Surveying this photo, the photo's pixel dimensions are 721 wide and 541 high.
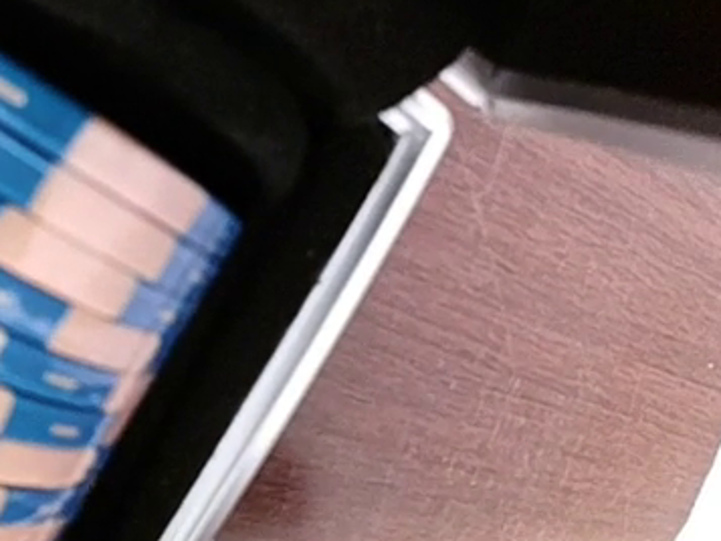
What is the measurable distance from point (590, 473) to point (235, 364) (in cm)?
9.7

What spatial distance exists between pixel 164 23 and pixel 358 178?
0.03m

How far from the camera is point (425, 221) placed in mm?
105

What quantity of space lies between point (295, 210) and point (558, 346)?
66 millimetres

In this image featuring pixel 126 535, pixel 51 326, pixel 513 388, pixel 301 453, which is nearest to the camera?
pixel 51 326

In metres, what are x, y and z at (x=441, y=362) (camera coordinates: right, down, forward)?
(0.013, 0.015, 0.113)

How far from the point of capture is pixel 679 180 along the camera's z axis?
0.452 feet

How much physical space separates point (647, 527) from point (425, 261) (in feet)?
0.37

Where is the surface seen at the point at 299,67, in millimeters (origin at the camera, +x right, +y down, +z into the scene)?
(-7, -25, 80)

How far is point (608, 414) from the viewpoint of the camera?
0.14 m

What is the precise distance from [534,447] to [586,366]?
0.02 m

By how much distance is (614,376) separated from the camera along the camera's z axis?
0.456 feet

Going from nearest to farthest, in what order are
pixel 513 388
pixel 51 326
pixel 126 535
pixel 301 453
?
pixel 51 326 < pixel 126 535 < pixel 301 453 < pixel 513 388

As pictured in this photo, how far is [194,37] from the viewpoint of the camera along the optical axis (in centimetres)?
7.5

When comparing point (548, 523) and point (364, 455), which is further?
point (548, 523)

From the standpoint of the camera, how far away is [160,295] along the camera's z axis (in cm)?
6.1

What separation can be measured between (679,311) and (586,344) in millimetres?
33

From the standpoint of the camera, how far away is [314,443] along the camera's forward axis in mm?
104

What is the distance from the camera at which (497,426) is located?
124 millimetres

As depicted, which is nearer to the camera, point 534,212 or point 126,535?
point 126,535

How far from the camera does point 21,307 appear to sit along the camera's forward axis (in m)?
0.05

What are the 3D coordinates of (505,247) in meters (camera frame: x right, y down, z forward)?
(0.025, -0.004, 0.115)

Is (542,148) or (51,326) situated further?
(542,148)
